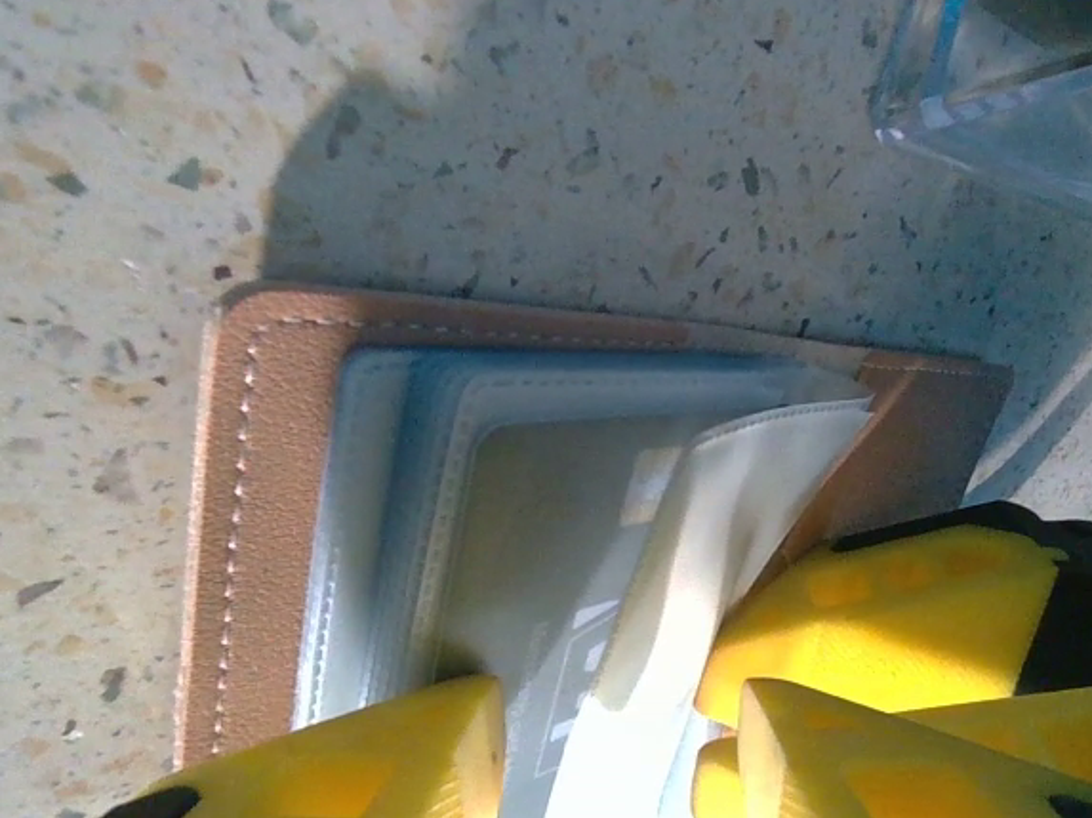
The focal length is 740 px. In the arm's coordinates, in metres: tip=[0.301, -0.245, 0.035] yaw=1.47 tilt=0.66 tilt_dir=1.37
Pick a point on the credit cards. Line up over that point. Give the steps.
Credit cards: at (544, 559)
Spot straight below the gripper: (553, 644)
Offset right in the picture ~ -0.001 m
Offset up in the picture ~ 0.016 m
Picture right, in the arm's axes = (cos(yaw), sin(yaw)) = (cos(1.47), sin(1.47)) = (0.101, 0.995)
Picture up, in the arm's axes = (-sin(yaw), cos(yaw)) = (-0.995, 0.101)
Move = offset right * picture right + offset up * picture up = -0.001 * (0.101, 0.995) + 0.016 * (-0.995, 0.101) = (-0.016, 0.001) m
Goal = tip + move = (0.301, -0.245) + (-0.016, 0.001) = (0.285, -0.244) m
Distance to move = sqrt((-0.016)**2 + 0.001**2) = 0.016 m
Lined up to begin with (within 0.02 m)? 0.016 < 0.02, so yes
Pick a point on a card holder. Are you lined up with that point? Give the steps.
Card holder: at (260, 521)
Spot straight below the gripper: (553, 644)
Offset right in the picture ~ -0.030 m
Offset up in the picture ~ 0.029 m
Picture right, in the arm's axes = (cos(yaw), sin(yaw)) = (cos(1.47), sin(1.47)) = (0.101, 0.995)
Picture up, in the arm's axes = (-sin(yaw), cos(yaw)) = (-0.995, 0.101)
Move = offset right * picture right + offset up * picture up = -0.030 * (0.101, 0.995) + 0.029 * (-0.995, 0.101) = (-0.032, -0.027) m
Goal = tip + move = (0.301, -0.245) + (-0.032, -0.027) = (0.269, -0.272) m
Distance to move = sqrt((-0.032)**2 + (-0.027)**2) = 0.042 m
Lined up (within 0.02 m)? 0.042 >= 0.02, so no
